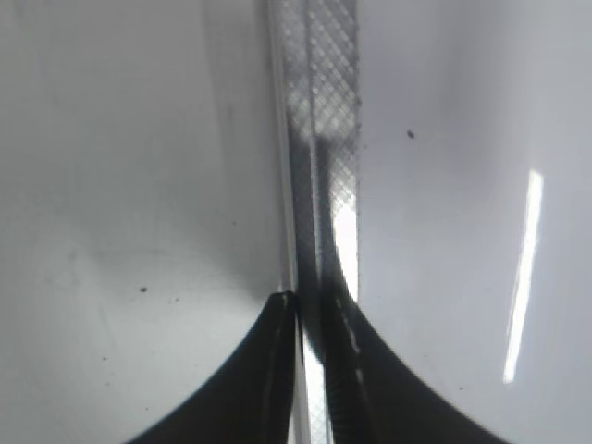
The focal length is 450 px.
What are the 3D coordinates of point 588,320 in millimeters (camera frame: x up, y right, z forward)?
(-37, 97, 151)

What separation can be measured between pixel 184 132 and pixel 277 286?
0.162ft

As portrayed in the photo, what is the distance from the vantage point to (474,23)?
10.8 centimetres

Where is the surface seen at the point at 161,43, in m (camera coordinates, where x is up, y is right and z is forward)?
(0.037, -0.030, 0.103)

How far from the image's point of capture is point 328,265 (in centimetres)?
11.2

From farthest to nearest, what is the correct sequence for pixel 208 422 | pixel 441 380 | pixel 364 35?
pixel 441 380
pixel 364 35
pixel 208 422

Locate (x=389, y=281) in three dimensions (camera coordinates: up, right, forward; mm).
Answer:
(-21, 27, 130)

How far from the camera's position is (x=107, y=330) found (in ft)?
0.423

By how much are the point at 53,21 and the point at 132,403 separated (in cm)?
10.8

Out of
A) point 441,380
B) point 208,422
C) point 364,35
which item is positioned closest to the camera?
point 208,422

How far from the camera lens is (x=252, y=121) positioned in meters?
0.108

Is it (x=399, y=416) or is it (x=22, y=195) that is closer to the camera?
(x=399, y=416)

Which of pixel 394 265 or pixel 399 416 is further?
pixel 394 265

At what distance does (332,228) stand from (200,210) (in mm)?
36

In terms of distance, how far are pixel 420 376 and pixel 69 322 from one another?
0.107m

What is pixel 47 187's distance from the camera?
0.363 feet

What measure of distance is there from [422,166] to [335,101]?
33mm

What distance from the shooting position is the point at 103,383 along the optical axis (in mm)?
136

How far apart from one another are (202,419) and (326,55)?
0.074 metres

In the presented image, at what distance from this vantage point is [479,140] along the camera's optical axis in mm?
120

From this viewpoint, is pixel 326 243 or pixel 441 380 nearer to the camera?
pixel 326 243

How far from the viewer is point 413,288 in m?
0.132

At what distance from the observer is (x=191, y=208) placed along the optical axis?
4.69 inches
